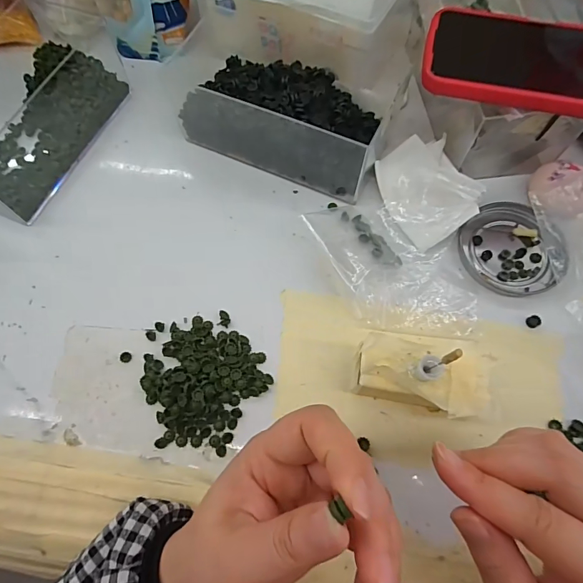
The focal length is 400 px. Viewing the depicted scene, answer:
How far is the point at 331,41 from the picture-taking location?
0.337 metres

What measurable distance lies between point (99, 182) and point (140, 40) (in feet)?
0.535

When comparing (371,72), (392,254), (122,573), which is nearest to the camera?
(122,573)

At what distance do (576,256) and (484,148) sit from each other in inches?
4.27

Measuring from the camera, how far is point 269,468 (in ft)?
0.581

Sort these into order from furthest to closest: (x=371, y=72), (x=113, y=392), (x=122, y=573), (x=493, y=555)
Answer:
(x=371, y=72) → (x=113, y=392) → (x=122, y=573) → (x=493, y=555)

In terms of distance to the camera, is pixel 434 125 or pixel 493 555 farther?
pixel 434 125

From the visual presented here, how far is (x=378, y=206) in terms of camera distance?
1.108 feet

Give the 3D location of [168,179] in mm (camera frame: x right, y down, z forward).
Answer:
(-109, -99, 354)

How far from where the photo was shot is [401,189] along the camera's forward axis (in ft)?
1.098

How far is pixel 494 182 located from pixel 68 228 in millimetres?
366

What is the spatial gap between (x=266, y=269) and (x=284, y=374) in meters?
0.086

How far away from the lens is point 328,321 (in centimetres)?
30.3

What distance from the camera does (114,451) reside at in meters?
0.269

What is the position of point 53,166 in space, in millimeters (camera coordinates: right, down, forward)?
(-209, -110, 349)

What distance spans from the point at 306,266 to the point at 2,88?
40.5 centimetres

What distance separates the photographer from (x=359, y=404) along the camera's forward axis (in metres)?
0.278

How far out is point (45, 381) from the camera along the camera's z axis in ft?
0.945

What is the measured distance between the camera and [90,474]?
0.259 metres

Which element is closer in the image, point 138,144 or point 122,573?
point 122,573

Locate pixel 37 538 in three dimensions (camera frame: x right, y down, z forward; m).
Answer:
(-0.156, 0.152, 0.240)

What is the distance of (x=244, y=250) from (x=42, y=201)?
0.179 m

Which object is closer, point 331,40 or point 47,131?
point 331,40
